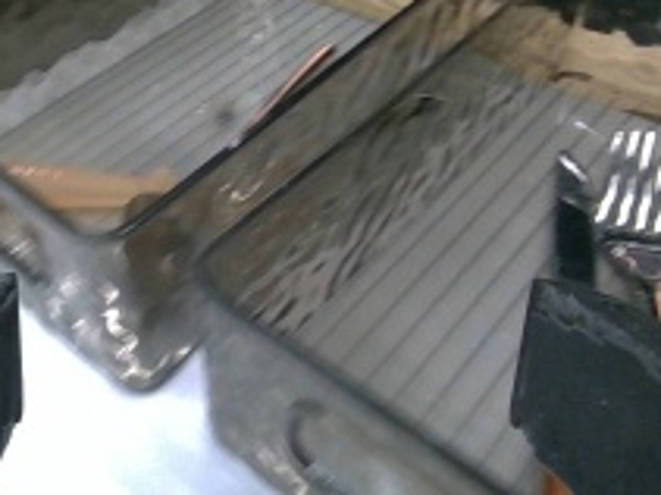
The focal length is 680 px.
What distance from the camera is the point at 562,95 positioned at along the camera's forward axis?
33.9 centimetres

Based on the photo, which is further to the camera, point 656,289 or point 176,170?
point 176,170

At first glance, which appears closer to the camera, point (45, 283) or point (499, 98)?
point (45, 283)

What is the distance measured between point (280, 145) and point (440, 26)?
9.7 centimetres

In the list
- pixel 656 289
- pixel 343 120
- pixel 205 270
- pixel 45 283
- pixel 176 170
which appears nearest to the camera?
pixel 205 270

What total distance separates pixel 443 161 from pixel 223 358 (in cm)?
14.3

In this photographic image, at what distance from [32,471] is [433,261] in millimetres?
157

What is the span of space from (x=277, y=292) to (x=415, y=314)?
6.3cm

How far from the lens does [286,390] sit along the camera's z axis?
5.98 inches

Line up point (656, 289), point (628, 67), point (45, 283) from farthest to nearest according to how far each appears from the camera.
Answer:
point (628, 67), point (656, 289), point (45, 283)

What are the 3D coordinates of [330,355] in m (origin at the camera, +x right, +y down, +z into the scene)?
(-0.001, 0.036, 0.230)

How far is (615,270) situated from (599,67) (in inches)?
4.68

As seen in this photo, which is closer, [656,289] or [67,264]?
[67,264]

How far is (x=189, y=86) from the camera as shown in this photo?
0.327m

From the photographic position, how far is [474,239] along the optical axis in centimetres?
27.1

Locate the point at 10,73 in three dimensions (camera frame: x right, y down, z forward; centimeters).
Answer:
(-14.9, -8.3, 30.0)

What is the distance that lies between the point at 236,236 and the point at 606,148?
0.685 ft

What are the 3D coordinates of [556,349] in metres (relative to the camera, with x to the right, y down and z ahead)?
(0.029, 0.013, 0.096)

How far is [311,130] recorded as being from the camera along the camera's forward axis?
0.705 feet

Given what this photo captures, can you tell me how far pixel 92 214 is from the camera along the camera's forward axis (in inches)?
10.25

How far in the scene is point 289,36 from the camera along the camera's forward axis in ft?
1.186

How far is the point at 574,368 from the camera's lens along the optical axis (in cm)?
9.2

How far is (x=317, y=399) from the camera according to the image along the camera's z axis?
146mm
